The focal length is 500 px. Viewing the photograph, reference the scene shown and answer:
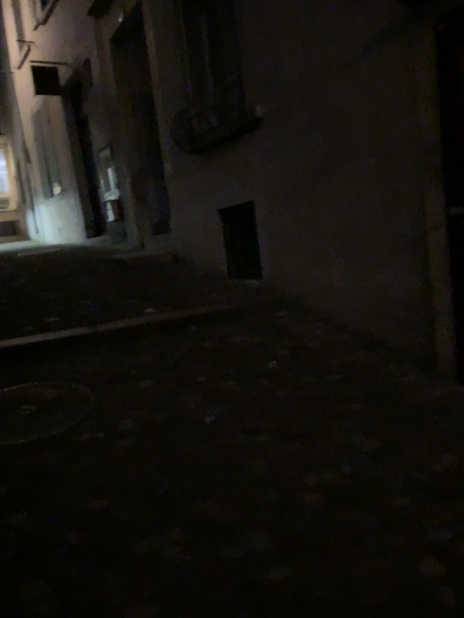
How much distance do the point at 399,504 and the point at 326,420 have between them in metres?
0.67

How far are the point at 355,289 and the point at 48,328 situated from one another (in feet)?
7.56

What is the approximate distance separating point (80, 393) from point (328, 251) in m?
2.04

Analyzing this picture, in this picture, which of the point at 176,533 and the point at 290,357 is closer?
the point at 176,533

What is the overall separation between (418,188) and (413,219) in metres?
0.19

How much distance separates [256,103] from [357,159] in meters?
1.42

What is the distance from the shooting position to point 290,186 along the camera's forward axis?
408 centimetres

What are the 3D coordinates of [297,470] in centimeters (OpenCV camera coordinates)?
(28, 72, 216)

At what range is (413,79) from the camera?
2.82 metres

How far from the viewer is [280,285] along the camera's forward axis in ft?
14.8

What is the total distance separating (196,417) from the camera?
2592 mm

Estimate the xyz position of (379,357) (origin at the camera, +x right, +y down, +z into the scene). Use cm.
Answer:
(96, 36, 326)

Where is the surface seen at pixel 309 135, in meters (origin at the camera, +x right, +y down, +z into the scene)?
(0.58, -1.24, 3.75)

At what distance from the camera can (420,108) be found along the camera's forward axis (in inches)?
110

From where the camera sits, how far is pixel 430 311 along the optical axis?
9.79 ft

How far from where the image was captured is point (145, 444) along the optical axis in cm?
234

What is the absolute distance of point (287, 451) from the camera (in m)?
2.31

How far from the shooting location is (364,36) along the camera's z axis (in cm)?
309

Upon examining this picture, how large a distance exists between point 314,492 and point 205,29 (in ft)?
14.0
